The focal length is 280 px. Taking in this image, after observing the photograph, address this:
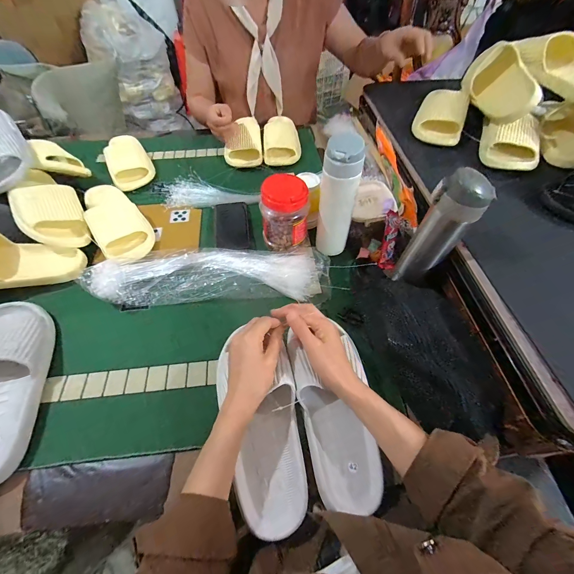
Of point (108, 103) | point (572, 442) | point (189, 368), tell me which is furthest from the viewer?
point (108, 103)

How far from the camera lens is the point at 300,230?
555 mm

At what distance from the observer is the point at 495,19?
903 mm

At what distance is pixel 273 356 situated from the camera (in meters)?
0.380

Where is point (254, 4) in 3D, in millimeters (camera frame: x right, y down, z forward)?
(-83, -736, 733)

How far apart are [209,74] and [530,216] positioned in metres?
0.943

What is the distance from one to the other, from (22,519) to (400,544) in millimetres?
451

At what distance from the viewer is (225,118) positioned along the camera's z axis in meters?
0.726

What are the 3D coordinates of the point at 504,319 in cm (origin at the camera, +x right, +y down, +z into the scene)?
(29.9, 4.5, 38.5)

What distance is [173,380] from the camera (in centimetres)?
44.1

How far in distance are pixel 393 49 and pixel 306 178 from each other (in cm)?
39.8

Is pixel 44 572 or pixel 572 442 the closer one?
pixel 572 442

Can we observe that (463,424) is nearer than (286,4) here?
Yes

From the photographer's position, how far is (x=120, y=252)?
0.574 metres

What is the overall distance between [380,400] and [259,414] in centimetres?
16.4

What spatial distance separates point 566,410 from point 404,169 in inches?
20.45

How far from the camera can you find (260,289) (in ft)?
1.762

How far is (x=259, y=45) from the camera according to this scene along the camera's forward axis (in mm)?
789

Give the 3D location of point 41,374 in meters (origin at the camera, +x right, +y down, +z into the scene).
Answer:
(-0.376, 0.134, 0.429)

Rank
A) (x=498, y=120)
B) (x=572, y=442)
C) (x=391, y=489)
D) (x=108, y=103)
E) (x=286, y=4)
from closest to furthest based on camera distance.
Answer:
(x=572, y=442) → (x=391, y=489) → (x=498, y=120) → (x=286, y=4) → (x=108, y=103)

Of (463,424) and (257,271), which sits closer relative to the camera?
(463,424)

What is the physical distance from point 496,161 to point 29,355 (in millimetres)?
922

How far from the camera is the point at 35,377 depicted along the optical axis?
41.9 centimetres
